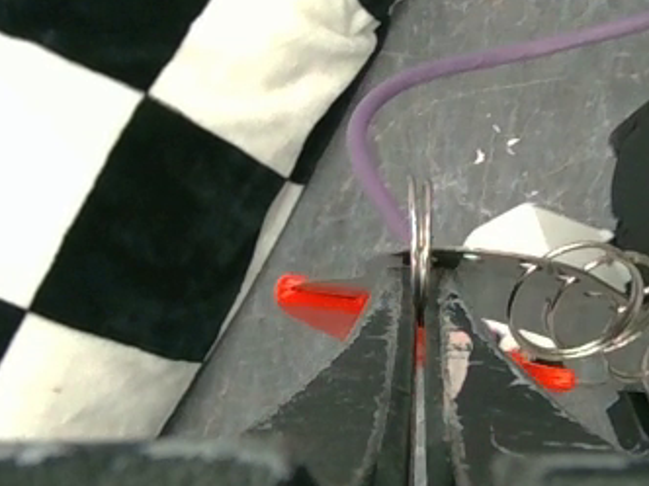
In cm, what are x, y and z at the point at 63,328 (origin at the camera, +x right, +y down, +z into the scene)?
(-15.4, 5.0, 53.5)

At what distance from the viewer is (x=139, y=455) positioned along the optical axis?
3.5 centimetres

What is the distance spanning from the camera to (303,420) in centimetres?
8.5

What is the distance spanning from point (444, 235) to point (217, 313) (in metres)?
0.17

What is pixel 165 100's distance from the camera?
55.1 centimetres

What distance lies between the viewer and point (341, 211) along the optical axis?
0.62 meters

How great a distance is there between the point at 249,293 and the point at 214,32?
198 mm

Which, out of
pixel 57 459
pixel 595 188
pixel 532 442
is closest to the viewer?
pixel 57 459

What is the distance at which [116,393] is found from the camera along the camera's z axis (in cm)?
56.6

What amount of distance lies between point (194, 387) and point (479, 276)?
52.2 centimetres

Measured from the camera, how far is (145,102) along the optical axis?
54.8cm

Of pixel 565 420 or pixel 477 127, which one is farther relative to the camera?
pixel 477 127

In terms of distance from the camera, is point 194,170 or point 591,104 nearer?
point 591,104

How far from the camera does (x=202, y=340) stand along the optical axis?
2.037 ft

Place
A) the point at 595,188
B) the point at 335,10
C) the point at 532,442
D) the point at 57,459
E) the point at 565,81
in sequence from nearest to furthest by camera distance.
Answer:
the point at 57,459 → the point at 532,442 → the point at 595,188 → the point at 565,81 → the point at 335,10

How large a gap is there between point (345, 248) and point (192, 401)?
0.16m

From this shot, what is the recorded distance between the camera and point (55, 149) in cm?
53.8

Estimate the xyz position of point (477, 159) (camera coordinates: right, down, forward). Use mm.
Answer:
(104, -57, 560)

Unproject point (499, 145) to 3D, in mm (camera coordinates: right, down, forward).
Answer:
(118, -65, 553)

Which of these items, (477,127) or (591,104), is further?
(477,127)

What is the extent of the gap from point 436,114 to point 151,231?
0.21 meters

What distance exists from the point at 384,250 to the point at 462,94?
0.405 feet

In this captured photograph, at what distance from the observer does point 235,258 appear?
0.61 meters
